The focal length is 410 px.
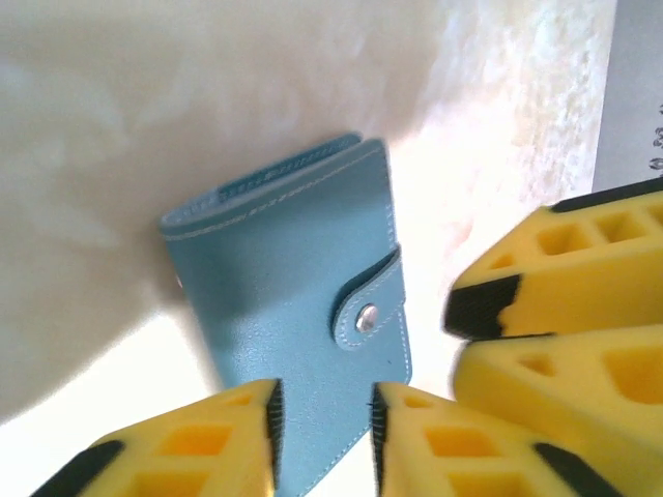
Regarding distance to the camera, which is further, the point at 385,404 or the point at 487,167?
the point at 487,167

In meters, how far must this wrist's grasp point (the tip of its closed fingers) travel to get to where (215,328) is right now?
0.033

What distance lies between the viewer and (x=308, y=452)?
13.4 centimetres

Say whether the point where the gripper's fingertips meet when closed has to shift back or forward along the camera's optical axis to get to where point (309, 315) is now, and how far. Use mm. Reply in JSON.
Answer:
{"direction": "forward", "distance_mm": 26}

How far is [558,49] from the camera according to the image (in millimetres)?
279

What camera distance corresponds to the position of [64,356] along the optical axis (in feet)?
0.301

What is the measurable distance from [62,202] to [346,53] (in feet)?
0.321

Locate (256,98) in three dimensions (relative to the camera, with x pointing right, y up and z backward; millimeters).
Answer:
(-19, 43, -114)

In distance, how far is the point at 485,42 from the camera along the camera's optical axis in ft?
0.663

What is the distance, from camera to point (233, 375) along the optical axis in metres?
0.109

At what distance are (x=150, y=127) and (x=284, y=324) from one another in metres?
0.061

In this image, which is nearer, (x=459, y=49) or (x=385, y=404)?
(x=385, y=404)

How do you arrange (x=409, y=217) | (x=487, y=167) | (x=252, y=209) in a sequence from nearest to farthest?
(x=252, y=209) → (x=409, y=217) → (x=487, y=167)

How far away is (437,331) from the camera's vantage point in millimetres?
229

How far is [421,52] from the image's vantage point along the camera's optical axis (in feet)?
0.543

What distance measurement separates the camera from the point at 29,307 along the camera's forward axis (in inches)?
3.34

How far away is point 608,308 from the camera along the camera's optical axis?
0.089 meters

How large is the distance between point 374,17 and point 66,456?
0.160 metres

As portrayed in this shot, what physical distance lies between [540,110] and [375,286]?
0.221 meters

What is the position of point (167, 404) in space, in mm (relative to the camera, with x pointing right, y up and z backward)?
(-44, -43, -113)

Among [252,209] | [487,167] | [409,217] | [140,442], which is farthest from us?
[487,167]

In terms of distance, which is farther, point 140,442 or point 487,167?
point 487,167

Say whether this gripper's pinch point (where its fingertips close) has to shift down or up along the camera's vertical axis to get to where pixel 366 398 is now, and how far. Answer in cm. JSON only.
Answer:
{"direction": "down", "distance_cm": 2.0}

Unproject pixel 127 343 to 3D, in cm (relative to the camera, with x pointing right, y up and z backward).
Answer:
(-4.9, -2.3, -10.2)

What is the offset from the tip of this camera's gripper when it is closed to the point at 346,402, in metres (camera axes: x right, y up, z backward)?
(0.007, -0.019, -0.049)

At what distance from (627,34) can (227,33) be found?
1.633 ft

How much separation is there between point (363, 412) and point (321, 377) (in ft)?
0.110
